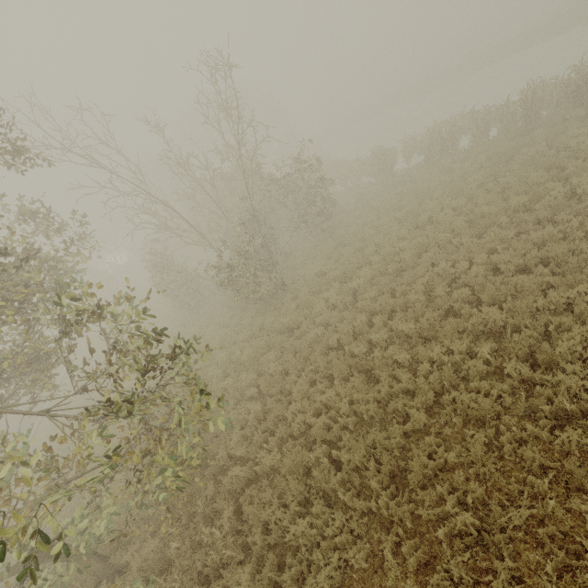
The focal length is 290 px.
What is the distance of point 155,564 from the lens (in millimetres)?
6793

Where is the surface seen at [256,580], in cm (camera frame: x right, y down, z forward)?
(-69, 529, 543)

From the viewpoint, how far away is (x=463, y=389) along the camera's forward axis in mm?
6492

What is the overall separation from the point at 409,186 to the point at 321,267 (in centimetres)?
718

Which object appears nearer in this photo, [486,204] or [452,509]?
[452,509]

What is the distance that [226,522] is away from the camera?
22.1 ft

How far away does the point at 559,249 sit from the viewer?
7.93 m

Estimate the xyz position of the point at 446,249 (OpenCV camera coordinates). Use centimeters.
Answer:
(570, -166, 1095)

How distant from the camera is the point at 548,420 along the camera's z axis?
18.0ft

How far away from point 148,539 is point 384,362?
25.8 feet

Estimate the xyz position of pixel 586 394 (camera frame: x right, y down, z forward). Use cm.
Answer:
(502, 173, 504)

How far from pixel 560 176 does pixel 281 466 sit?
533 inches

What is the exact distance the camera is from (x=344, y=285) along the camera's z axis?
11469 millimetres

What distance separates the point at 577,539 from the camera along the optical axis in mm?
4004

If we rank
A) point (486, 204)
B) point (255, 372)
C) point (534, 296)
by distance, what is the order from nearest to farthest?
point (534, 296) → point (255, 372) → point (486, 204)

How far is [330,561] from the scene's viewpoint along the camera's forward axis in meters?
5.51

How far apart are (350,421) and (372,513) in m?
1.94

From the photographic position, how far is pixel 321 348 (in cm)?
972

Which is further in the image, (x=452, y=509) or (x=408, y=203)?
(x=408, y=203)

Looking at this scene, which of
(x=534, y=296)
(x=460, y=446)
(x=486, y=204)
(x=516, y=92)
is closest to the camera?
(x=460, y=446)

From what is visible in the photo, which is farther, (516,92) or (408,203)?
(516,92)

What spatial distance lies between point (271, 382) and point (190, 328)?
886cm
